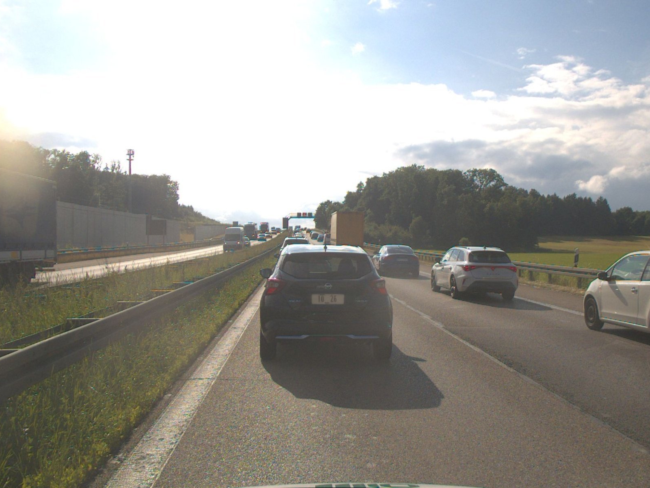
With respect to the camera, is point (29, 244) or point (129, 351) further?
point (29, 244)

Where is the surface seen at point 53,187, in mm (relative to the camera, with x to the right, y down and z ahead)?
(-11374, -2256, 27638)

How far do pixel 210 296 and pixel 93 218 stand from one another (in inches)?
2772

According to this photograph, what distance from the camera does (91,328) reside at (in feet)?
19.9

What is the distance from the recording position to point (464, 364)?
27.5ft

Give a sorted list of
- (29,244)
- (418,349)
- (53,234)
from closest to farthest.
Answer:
(418,349) → (29,244) → (53,234)

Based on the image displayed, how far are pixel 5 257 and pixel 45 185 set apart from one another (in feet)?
15.8

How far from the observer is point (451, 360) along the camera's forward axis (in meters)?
8.71

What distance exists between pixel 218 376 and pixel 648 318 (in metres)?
6.99

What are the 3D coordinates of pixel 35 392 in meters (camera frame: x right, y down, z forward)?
(-2.25, 1.10, 5.14)

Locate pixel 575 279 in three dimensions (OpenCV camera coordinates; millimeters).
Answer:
(8940, 1197, 23368)

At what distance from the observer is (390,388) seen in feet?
26.0

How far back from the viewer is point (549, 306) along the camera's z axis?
1651 centimetres

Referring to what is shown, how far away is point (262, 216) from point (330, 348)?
7.17ft

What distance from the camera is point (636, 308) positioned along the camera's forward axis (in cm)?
1073

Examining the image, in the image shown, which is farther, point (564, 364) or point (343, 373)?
point (564, 364)

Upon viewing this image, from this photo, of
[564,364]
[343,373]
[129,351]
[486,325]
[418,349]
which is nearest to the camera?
[129,351]

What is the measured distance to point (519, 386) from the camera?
23.1 ft

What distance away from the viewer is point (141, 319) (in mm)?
8263

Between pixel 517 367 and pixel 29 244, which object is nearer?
pixel 517 367

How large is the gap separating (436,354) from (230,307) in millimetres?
6142

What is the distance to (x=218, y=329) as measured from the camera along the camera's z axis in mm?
10995

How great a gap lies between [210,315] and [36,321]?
5384 mm
